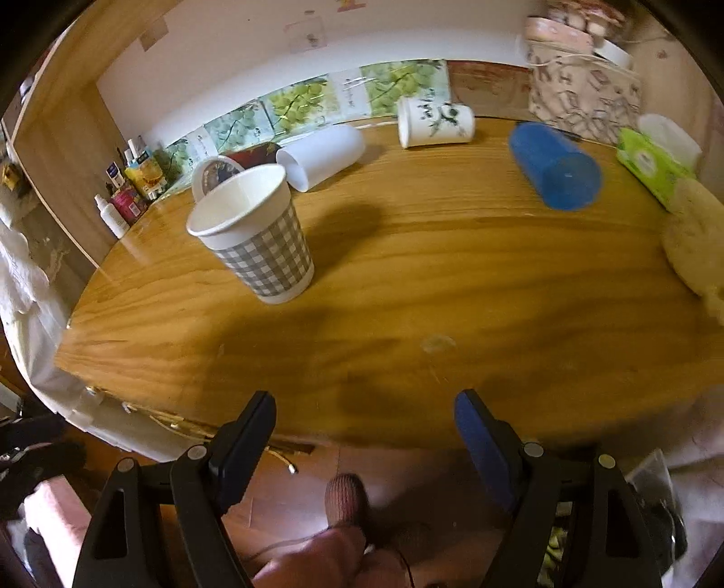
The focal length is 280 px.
**Question:** How far is it from point (279, 334) over to point (463, 277)?
a) 6.8 cm
b) 3.5 cm
c) 13.1 cm
d) 1.8 cm
**Answer:** c)

**Question:** Could you estimate how far point (273, 94) is from the camera?
a) 39.5 cm
b) 19.0 cm
c) 81.8 cm
d) 169.7 cm
**Answer:** a)

**Question:** What's the distance between point (273, 94) and point (268, 161)?
a) 19.1 cm
b) 29.6 cm
**Answer:** b)

**Question:** Which of these two is further from the camera: point (268, 161), point (279, 334)?
a) point (268, 161)
b) point (279, 334)
**Answer:** a)

